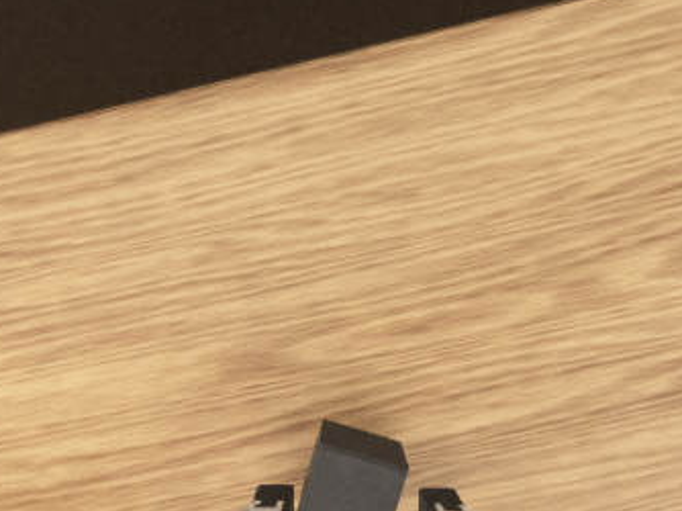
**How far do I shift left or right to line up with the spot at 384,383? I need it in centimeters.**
Around 1.4 centimetres right.

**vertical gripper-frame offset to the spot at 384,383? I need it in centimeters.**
Approximately 2.2 centimetres up.

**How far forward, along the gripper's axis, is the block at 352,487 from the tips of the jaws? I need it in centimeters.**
Roughly 2.6 centimetres ahead of the tips.

